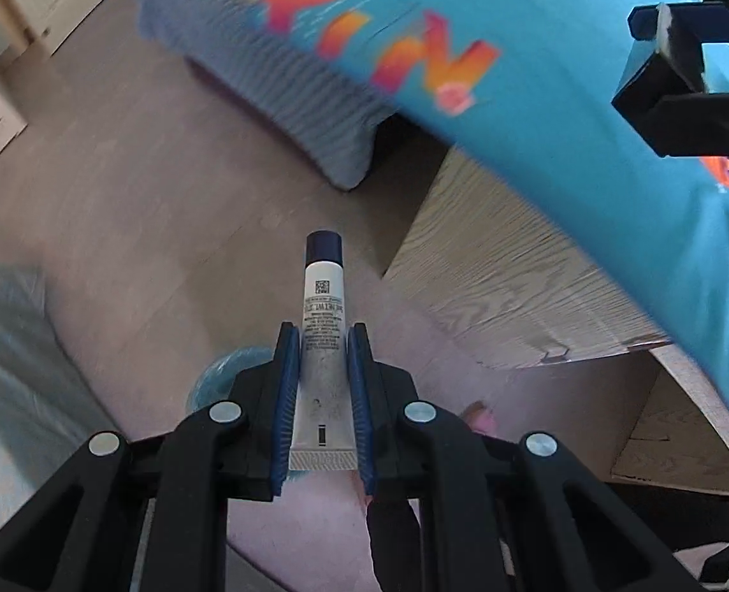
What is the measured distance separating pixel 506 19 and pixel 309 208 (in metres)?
0.793

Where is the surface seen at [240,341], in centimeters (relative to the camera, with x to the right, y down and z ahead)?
(-29.3, 11.4, 90.5)

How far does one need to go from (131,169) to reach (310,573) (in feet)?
3.984

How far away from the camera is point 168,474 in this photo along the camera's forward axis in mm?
58

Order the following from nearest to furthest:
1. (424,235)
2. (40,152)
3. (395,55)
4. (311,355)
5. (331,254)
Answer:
(311,355), (331,254), (395,55), (424,235), (40,152)

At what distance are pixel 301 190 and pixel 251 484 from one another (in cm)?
99.4

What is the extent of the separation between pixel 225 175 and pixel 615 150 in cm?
97.5

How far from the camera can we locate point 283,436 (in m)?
0.081

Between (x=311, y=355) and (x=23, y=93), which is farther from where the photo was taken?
(x=23, y=93)

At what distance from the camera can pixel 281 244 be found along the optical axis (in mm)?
965

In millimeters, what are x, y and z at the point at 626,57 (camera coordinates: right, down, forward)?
(252, -206, 254)

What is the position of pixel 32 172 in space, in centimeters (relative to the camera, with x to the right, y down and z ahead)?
(-111.1, -38.5, 92.6)

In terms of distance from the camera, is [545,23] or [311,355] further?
[545,23]

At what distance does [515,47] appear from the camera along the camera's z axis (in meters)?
0.234

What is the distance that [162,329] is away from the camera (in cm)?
88.6

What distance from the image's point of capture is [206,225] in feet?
3.133

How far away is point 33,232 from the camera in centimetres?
88.6

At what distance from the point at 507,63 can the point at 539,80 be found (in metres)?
0.026

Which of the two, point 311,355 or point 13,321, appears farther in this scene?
point 13,321

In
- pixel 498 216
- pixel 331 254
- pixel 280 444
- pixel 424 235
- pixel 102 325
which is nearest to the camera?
pixel 280 444

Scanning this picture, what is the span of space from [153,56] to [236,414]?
1490mm

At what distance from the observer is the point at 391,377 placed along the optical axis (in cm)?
9.6

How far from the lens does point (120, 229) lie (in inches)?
36.48
